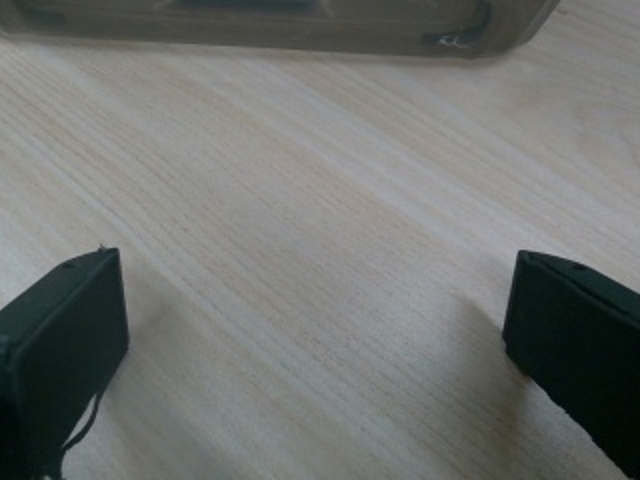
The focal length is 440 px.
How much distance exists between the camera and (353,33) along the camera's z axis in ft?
0.498

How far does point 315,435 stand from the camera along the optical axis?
9.1 centimetres

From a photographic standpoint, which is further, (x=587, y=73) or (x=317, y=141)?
(x=587, y=73)

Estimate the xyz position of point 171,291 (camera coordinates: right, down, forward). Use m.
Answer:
(-0.036, 0.012, 0.103)

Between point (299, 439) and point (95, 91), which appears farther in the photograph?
point (95, 91)

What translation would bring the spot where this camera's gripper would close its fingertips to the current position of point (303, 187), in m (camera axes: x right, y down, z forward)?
(-0.002, -0.021, 0.007)

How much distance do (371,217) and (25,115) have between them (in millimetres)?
109

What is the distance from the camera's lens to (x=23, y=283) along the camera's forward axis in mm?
100

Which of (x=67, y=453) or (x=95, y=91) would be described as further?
(x=95, y=91)

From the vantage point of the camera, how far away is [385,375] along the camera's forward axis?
0.098 meters

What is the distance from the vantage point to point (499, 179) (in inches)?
5.00

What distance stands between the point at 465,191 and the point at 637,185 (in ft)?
0.160

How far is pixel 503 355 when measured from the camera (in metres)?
0.103

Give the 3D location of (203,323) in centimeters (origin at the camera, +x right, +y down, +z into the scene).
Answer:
(-2.8, 1.9, 10.0)

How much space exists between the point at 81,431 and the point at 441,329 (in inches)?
3.24

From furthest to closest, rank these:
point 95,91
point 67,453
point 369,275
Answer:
point 95,91, point 369,275, point 67,453

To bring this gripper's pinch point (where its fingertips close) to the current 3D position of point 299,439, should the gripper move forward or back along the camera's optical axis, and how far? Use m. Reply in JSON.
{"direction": "back", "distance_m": 0.022}

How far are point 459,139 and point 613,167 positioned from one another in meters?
0.044

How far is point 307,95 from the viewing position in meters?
0.137

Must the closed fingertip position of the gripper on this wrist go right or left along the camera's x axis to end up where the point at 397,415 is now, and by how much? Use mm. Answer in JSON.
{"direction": "right", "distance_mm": 19}

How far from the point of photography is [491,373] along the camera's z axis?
10.1 cm

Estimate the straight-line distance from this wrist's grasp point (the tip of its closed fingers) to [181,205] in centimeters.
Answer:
3.9

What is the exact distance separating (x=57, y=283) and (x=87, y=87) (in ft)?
0.294

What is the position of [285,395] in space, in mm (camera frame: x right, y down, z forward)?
(-8, 34, 94)

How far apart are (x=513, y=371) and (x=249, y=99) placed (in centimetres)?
10.3

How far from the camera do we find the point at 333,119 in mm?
133

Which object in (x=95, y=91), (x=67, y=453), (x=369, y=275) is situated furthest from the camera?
(x=95, y=91)
